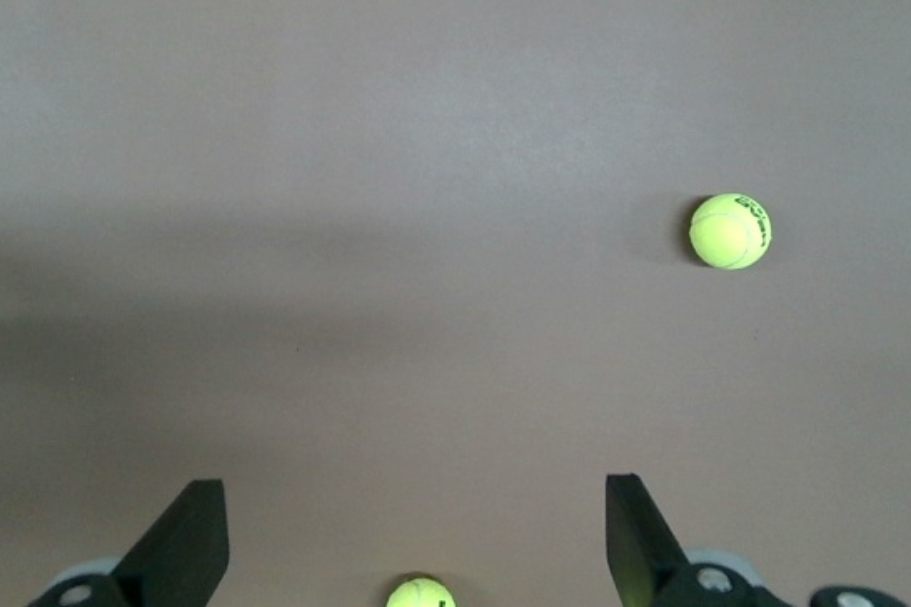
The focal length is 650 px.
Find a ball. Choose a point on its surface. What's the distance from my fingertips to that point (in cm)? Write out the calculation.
Where the fingertips would meet: pixel (416, 486), depth ≈ 16.4 cm
Ball: pixel (731, 224), depth ≈ 54.9 cm
Forward = object depth - fingertip depth = 54.9 - 16.4 = 38.5 cm
Right of the fingertips ≈ 24.3 cm
Down from the fingertips ≈ -8.3 cm
Distance = √(forward² + right² + down²) = √(38.5² + 24.3² + (-8.3)²) = 46.3 cm
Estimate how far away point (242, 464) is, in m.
0.601
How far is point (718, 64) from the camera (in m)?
0.583
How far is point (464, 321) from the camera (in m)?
0.598
